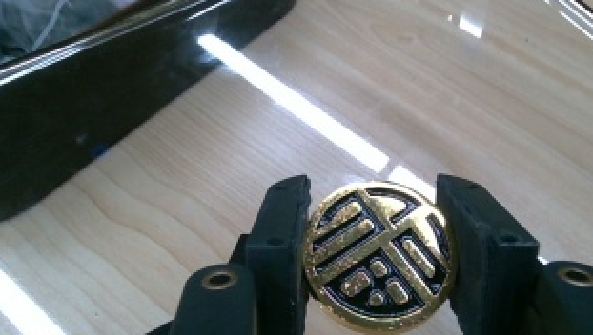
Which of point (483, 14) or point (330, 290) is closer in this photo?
point (330, 290)

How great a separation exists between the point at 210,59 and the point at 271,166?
0.078 metres

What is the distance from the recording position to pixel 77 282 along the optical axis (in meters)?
0.190

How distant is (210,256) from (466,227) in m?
0.138

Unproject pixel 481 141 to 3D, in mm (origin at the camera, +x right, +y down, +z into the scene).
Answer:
(100, -14, 216)

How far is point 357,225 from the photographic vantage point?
8.8 centimetres

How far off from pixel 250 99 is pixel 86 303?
12.7 centimetres

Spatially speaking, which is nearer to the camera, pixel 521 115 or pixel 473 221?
pixel 473 221

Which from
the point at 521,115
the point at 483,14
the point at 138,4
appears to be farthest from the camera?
the point at 483,14

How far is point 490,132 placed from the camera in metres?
0.219

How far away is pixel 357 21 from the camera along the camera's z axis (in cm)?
26.6

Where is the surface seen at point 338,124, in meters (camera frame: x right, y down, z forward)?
(0.023, -0.023, 0.226)

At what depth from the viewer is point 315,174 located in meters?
0.212

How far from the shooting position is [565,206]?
0.638ft

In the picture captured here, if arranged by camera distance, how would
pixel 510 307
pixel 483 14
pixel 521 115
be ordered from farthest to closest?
pixel 483 14
pixel 521 115
pixel 510 307

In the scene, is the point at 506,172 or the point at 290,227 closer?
the point at 290,227

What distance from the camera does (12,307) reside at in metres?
0.187

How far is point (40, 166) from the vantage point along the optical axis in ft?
0.656

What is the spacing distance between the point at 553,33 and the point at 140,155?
26.1 cm

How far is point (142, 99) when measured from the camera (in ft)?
0.727

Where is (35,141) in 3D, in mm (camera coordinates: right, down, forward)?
(-112, -11, 191)

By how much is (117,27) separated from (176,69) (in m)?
0.042

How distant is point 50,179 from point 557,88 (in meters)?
0.276
